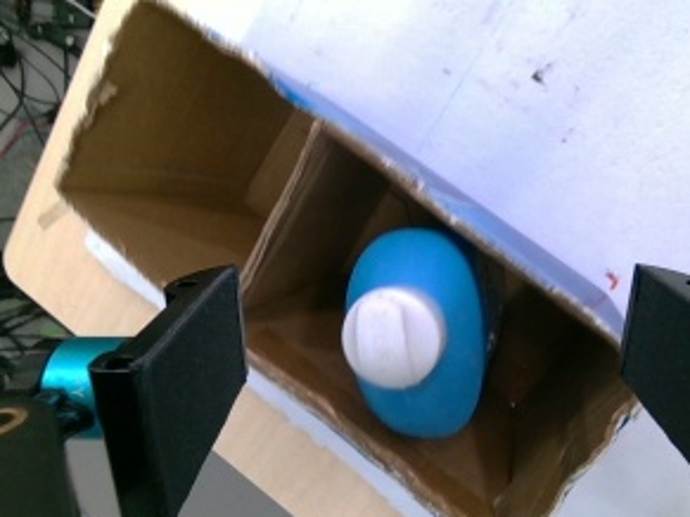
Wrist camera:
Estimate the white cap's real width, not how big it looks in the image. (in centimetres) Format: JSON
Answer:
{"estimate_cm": 3.2}
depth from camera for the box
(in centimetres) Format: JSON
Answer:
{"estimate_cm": 34.4}
